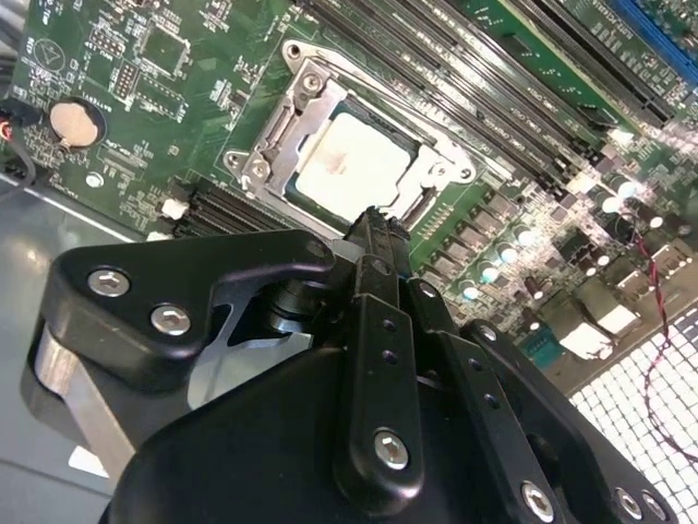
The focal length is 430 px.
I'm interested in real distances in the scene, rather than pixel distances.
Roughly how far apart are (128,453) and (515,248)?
20.6cm

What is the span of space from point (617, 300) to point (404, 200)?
118 millimetres

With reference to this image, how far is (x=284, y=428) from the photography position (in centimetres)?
6.6

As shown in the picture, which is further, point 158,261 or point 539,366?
point 539,366

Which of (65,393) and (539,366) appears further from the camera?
(539,366)

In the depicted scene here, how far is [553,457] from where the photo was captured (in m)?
0.092

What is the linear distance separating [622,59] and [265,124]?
0.153m

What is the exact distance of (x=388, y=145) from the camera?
0.189 meters

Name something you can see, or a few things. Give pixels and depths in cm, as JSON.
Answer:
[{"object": "cpu cover", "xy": [286, 131], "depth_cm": 18.9}, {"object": "round coin battery", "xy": [75, 122], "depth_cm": 18.8}]

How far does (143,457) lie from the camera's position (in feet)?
0.176

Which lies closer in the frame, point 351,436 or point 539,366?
point 351,436

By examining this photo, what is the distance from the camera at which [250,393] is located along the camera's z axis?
0.226 feet

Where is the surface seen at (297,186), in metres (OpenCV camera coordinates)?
(-0.023, -0.034, 0.200)

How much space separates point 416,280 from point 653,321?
0.157m

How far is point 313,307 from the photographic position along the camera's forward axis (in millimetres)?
109

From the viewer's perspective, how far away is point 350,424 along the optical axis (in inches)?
2.53

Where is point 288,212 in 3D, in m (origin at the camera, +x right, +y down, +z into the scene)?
(-0.029, -0.024, 0.214)

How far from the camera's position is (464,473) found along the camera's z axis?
0.237 ft
